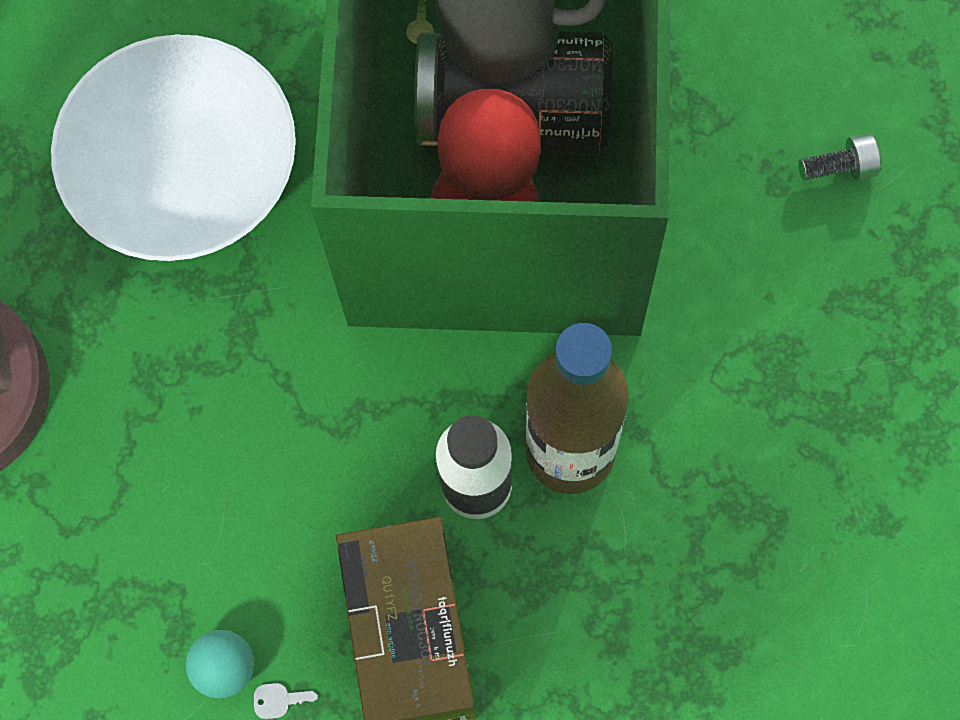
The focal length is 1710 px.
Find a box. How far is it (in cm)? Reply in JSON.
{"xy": [405, 623], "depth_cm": 103.5}
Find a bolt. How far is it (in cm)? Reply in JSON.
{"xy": [850, 159], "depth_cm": 117.3}
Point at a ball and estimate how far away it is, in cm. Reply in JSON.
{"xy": [219, 664], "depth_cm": 106.2}
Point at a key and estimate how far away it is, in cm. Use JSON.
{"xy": [278, 700], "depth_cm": 109.4}
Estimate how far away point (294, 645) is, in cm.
110.7
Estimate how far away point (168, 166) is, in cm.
120.0
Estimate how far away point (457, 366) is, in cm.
115.9
